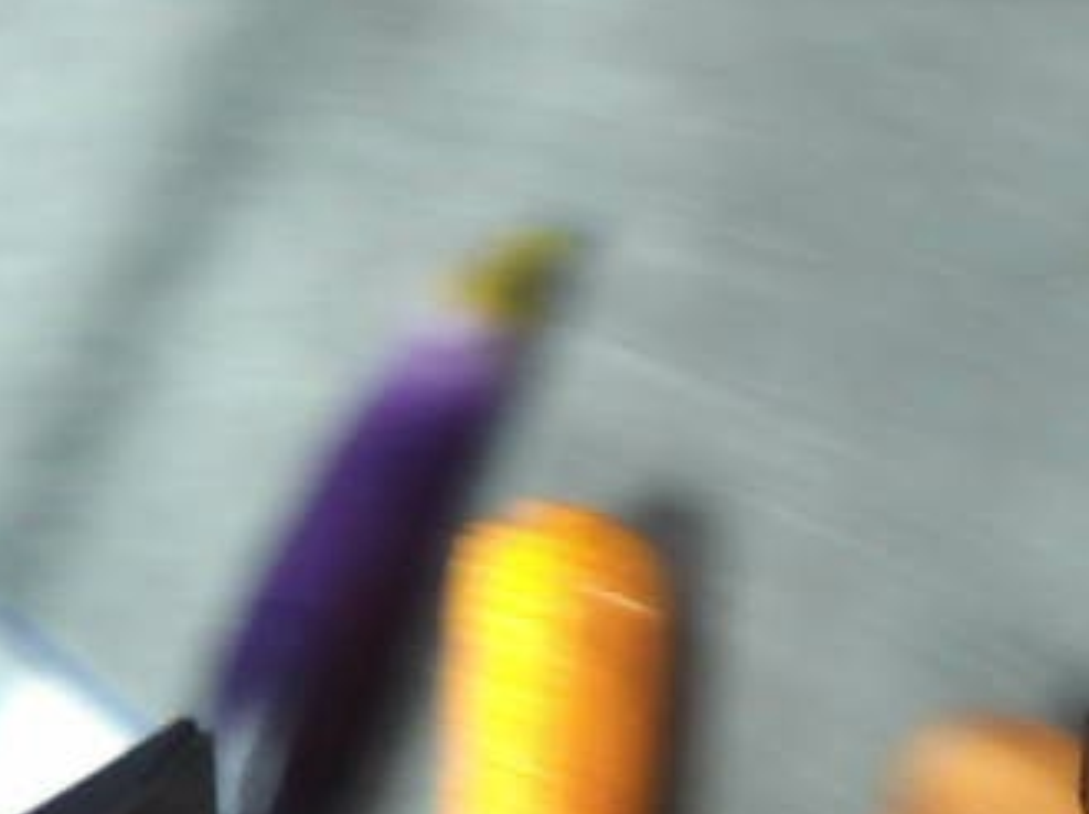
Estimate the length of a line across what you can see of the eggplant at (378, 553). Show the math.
True size ≈ 4.4 cm
Edges: (292, 519), (436, 576)
Apparent size = sqrt((436 - 292)^2 + (576 - 519)^2) = 155 px
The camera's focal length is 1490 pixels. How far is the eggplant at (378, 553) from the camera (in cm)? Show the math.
Distance = focal length * true size / apparent size = 1490 * 4.4 / 155 = 42.3 cm
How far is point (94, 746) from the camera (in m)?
0.500
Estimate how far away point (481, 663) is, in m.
0.364
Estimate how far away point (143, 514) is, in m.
0.520
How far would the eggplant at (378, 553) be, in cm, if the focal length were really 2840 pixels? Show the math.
Distance = focal length * true size / apparent size = 2840 * 4.4 / 155 = 80.6 cm
